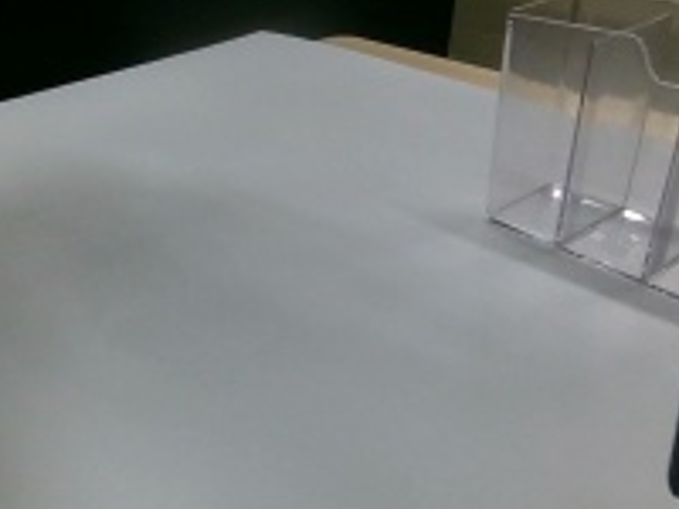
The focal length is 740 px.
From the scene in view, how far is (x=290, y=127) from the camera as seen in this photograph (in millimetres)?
493

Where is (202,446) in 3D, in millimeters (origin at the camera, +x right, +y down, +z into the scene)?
(-47, 65, 244)

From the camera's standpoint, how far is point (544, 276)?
13.23 inches

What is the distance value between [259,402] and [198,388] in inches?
0.96

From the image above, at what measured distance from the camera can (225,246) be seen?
0.360 meters

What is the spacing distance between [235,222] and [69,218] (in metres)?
0.092

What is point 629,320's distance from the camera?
0.308m

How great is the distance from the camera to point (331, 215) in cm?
38.7

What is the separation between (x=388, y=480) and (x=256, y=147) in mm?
278

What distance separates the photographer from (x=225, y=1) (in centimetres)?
108.5

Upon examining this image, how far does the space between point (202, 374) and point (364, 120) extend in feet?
0.895

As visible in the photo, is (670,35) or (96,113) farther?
(96,113)

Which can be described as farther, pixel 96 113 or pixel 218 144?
pixel 96 113

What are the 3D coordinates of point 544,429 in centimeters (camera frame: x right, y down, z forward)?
(6.8, 5.9, 25.4)

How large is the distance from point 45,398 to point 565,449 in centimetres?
18.3

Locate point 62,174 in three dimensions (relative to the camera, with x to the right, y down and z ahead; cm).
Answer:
(-16.8, -4.9, 43.4)

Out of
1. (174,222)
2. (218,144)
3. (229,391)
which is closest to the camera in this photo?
(229,391)

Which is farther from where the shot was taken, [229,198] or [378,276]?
[229,198]

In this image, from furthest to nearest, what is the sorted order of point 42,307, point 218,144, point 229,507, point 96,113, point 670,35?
point 96,113
point 218,144
point 670,35
point 42,307
point 229,507

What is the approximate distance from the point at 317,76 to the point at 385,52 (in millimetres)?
153

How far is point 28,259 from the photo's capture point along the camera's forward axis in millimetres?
348

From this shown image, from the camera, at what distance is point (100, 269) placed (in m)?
0.340

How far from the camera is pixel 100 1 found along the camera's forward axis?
94.7cm
